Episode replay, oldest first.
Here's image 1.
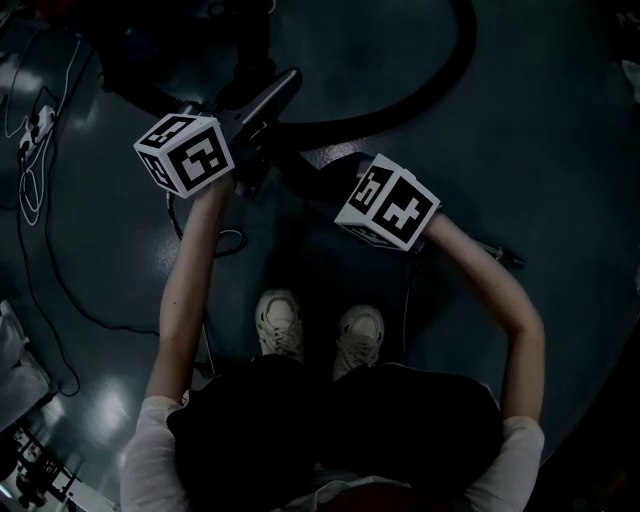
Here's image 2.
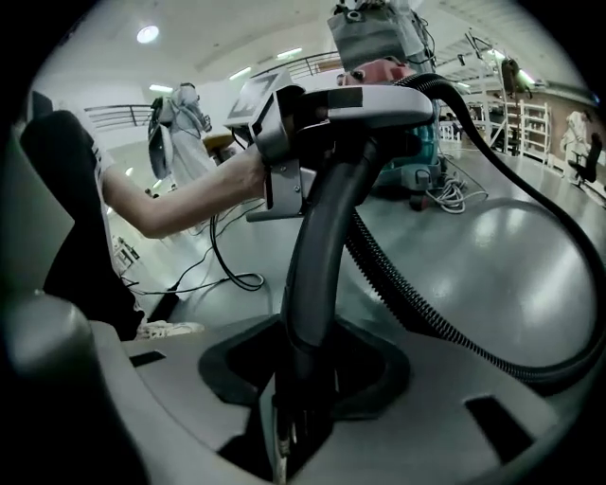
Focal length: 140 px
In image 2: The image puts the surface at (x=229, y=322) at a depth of 24.8 centimetres.
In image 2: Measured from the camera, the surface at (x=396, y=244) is 27.8 centimetres away.
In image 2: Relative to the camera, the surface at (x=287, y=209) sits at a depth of 13.0 centimetres.
